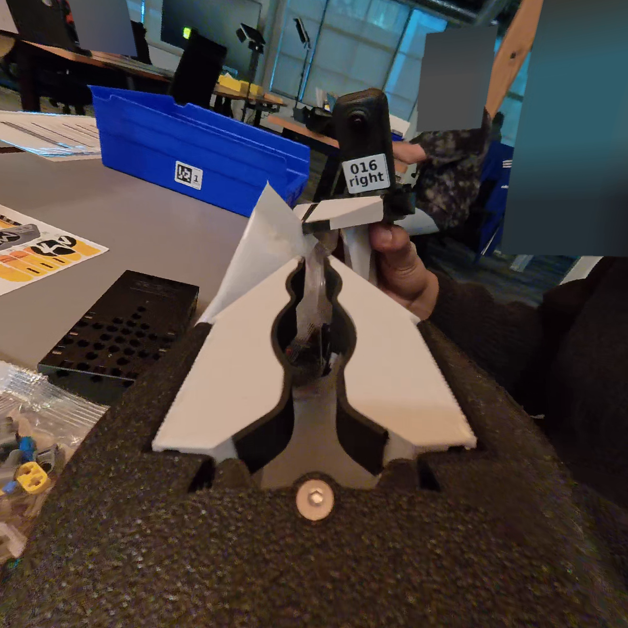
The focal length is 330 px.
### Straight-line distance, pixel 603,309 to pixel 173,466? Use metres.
0.323 m

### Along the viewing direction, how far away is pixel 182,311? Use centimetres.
23.5 cm

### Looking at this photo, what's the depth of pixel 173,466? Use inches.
2.5 in

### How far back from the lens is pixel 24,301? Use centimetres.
23.0 cm

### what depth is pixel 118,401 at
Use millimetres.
74 mm

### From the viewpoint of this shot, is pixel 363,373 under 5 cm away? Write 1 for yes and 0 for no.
0

